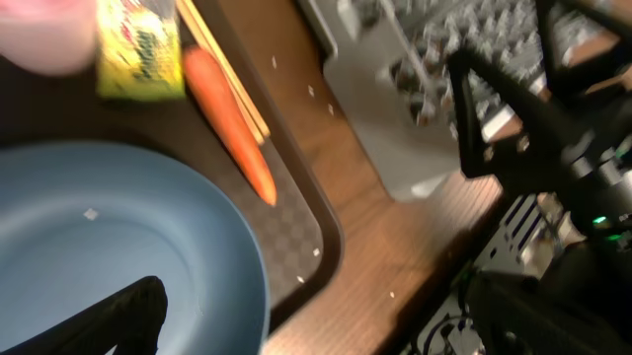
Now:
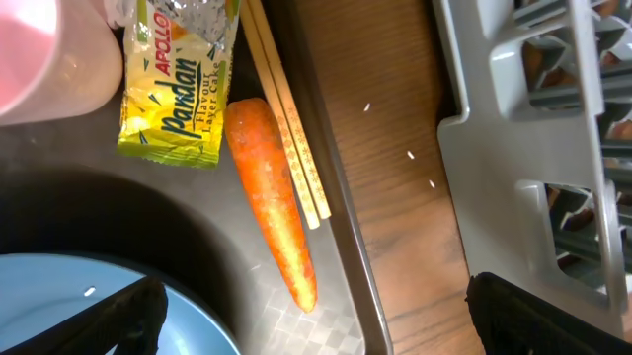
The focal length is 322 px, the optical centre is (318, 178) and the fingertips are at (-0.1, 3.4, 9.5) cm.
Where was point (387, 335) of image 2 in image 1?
[334, 214]
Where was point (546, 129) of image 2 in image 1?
[376, 34]
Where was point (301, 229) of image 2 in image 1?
[252, 136]
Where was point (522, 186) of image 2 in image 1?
[379, 76]
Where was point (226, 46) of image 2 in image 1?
[173, 18]
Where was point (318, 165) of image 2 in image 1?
[253, 99]
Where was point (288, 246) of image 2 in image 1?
[246, 146]
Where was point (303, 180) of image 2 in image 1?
[245, 110]
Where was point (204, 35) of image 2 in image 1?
[156, 12]
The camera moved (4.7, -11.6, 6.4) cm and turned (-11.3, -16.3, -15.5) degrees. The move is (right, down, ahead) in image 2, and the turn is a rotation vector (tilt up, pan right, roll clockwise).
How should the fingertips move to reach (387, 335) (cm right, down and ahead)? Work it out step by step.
Same point in image 1: (334, 214)
Lens distortion: small
Corrected for the turn = (334, 214) rotated by (11.3, 16.3, 15.5) degrees = (426, 167)
Disparity in y = 167 - 335 = -168 px
Pixels from centre = 167 - 178 = -11 px
Depth = (focal length · move down - pixels from centre · move ahead) / disparity = (322 · (-11.6) - (-11) · 6.4) / (-168) = (-3735.2 - (-70.4)) / (-168) = -3664.8 / (-168) = 21.8 cm
Right of the camera ≈ 4.7 cm
Down from the camera ≈ 10.8 cm
From the fingertips = (right, down, depth) - fingertips = (4.7, 10.8, 21.8) - (-0.1, 3.4, 9.5) = (4.8, 7.4, 12.3) cm
Between the fingers? no
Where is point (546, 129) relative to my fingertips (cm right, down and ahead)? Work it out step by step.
Same point in image 1: (376, 34)
Lens distortion: small
Corrected for the turn = (376, 34) rotated by (11.3, 16.3, 15.5) degrees = (550, -34)
Disparity in y = -34 - 129 = -163 px
Pixels from centre = -34 - 178 = -212 px
Depth = (focal length · move down - pixels from centre · move ahead) / disparity = (322 · (-11.6) - (-212) · 6.4) / (-163) = (-3735.2 - (-1356.8)) / (-163) = -2378.4 / (-163) = 14.6 cm
Right of the camera ≈ 10.5 cm
Down from the camera ≈ -2.2 cm
From the fingertips = (right, down, depth) - fingertips = (10.5, -2.2, 14.6) - (-0.1, 3.4, 9.5) = (10.6, -5.6, 5.1) cm
Between the fingers? no
